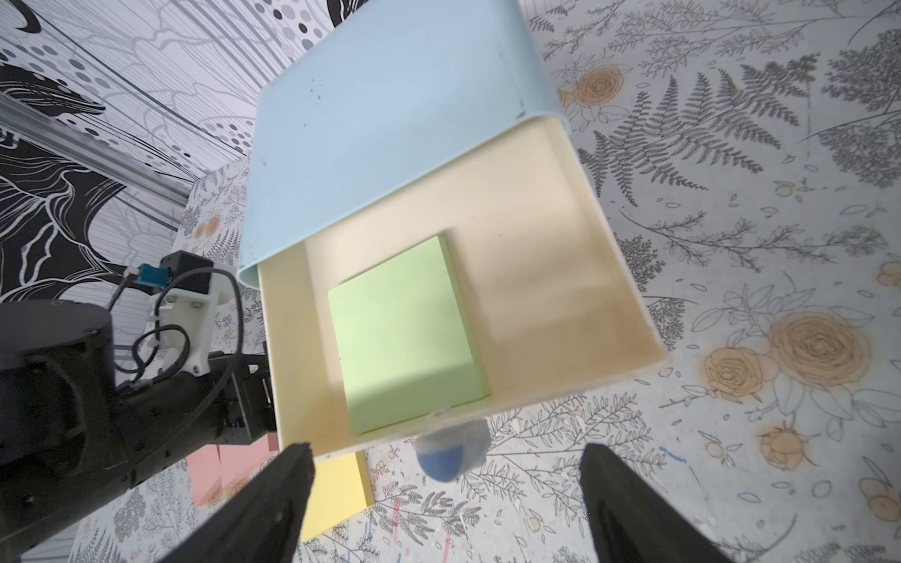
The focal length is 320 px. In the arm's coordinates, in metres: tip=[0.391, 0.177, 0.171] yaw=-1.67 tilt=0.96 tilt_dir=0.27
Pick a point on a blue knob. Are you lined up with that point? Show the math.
Blue knob: at (442, 459)
Going straight down, the gripper lands at: (548, 443)
Offset right in the image ≈ -0.015 m
Offset up in the image ≈ -0.001 m
Image right, in the arm's axes = (cos(yaw), sin(yaw)) = (cos(-1.67), sin(-1.67)) = (-0.099, -0.995)
Image up, in the arm's axes = (-sin(yaw), cos(yaw)) = (0.995, -0.099)
Move = offset right × image right + offset up × image up = -0.015 × (-0.099, -0.995) + (-0.001) × (0.995, -0.099) = (0.000, 0.015) m
Target = tip + move = (0.391, 0.177) + (0.000, 0.015) = (0.391, 0.192) m
Length of the move = √(0.000² + 0.015²) = 0.015 m
Lined up (within 0.02 m)? 0.015 < 0.02, so yes
